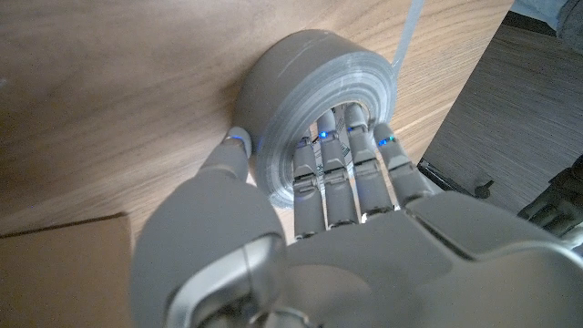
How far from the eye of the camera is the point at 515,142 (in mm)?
1212

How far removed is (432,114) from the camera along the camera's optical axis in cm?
35.7

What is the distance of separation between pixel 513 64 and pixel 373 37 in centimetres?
150.0

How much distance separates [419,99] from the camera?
11.88 inches

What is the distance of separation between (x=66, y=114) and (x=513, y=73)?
5.662ft

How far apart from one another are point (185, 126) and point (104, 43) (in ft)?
0.180

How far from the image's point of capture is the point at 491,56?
1.145 m

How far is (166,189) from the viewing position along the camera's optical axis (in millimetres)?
167

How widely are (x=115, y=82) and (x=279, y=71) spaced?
9.0cm

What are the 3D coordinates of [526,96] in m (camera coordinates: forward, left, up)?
(1.099, -1.271, 0.390)

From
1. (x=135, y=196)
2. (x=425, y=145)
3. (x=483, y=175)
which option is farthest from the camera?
(x=483, y=175)

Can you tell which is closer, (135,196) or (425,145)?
(135,196)

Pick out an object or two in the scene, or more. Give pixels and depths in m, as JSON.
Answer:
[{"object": "wooden desk", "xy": [108, 100], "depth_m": 0.114}]

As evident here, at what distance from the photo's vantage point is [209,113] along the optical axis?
0.147m

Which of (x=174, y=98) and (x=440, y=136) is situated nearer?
(x=174, y=98)

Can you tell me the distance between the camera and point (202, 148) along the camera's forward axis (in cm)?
16.2

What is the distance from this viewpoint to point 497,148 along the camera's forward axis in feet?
4.232

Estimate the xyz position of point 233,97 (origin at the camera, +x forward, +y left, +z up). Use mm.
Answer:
(150, 44, 52)
